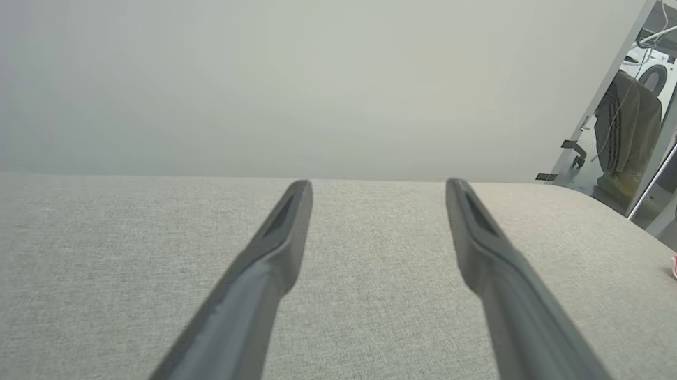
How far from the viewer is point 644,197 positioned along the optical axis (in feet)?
3.706

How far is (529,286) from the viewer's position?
67mm

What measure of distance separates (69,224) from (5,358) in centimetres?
11.3

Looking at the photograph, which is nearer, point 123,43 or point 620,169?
point 123,43

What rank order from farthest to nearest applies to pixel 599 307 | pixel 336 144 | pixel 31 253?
pixel 336 144 > pixel 599 307 > pixel 31 253

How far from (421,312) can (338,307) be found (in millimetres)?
65

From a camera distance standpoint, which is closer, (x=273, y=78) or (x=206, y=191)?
(x=206, y=191)

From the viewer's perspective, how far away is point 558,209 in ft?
1.591

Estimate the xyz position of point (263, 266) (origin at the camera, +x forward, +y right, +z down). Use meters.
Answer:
(0.077, -0.016, 0.016)

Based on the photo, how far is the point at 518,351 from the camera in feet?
0.196

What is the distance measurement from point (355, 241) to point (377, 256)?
0.083 ft

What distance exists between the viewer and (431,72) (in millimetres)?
582

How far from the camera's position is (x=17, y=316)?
0.686 feet

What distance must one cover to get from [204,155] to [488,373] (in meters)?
0.529

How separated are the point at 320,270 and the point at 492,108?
0.540m

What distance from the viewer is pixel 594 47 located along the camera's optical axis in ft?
2.011

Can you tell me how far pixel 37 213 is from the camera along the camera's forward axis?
0.285m

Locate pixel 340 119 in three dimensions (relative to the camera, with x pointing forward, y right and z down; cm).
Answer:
(60.5, 0.4, -12.7)

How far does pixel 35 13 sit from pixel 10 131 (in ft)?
0.620

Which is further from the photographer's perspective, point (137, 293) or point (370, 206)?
point (370, 206)

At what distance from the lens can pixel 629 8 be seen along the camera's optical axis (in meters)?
0.576

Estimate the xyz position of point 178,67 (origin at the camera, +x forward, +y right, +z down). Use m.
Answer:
(0.510, -0.236, -0.183)

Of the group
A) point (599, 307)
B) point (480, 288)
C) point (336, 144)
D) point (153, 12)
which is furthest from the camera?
point (336, 144)
